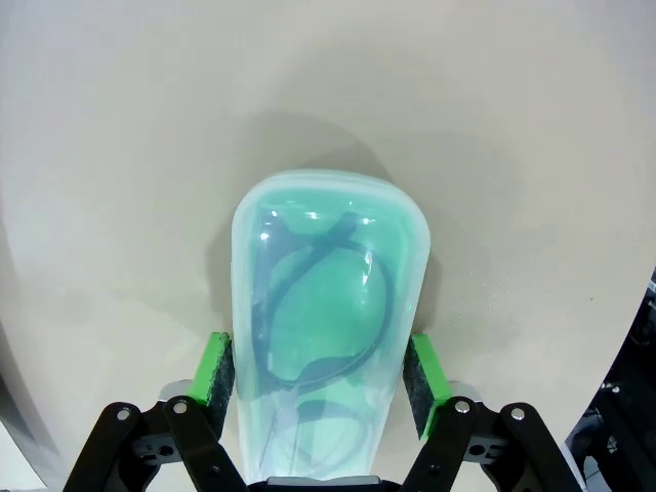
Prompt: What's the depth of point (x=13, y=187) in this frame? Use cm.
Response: 12.9

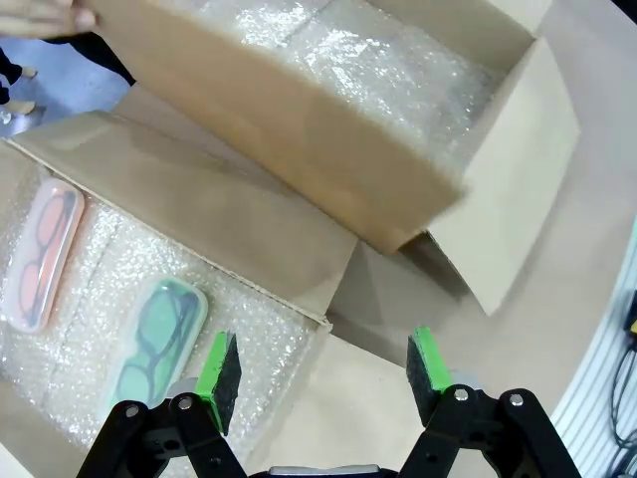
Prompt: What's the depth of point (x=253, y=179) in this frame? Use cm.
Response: 32.4

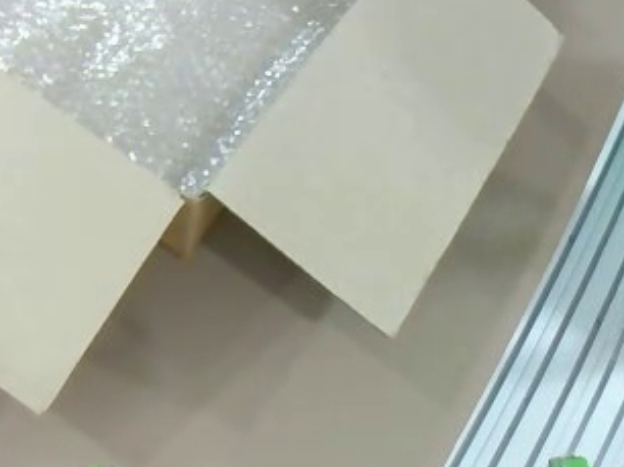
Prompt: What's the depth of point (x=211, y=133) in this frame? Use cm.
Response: 47.0

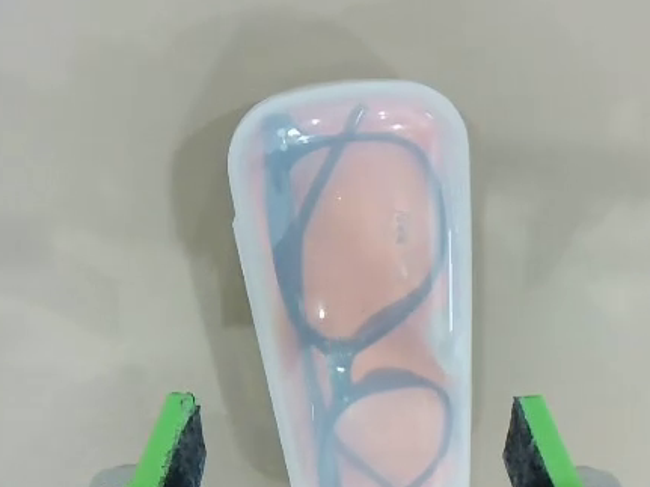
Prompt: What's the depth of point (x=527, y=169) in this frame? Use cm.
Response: 16.2

